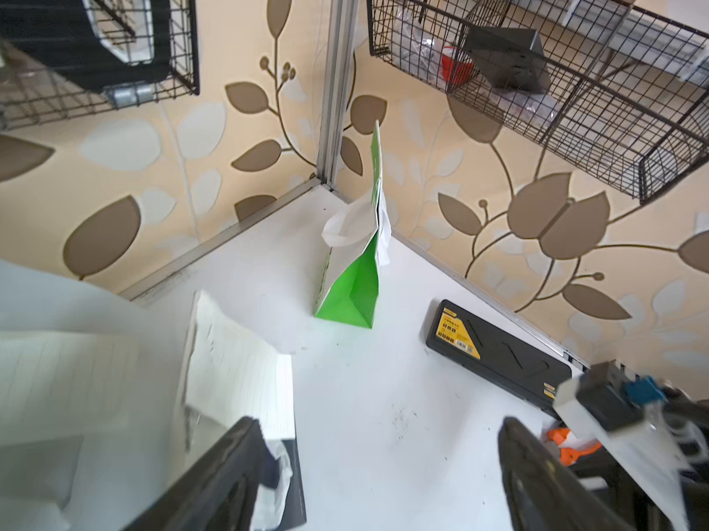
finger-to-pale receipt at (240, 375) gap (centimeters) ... 16.1
